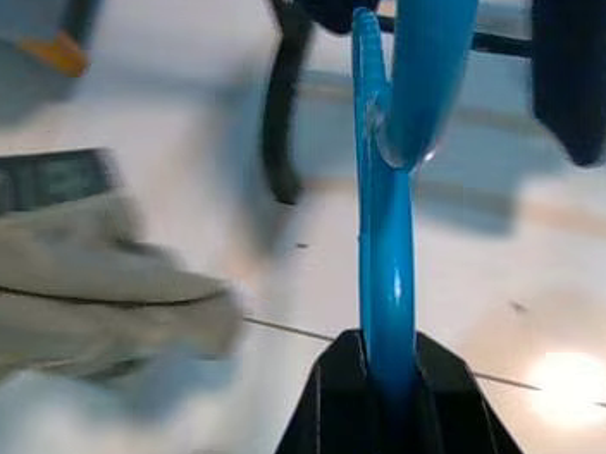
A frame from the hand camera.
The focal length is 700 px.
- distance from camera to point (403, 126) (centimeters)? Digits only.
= 7.1
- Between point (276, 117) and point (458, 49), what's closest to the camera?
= point (458, 49)
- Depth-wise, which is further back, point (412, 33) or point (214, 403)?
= point (214, 403)
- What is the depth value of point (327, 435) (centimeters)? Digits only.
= 7.5
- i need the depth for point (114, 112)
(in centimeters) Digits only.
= 81.4
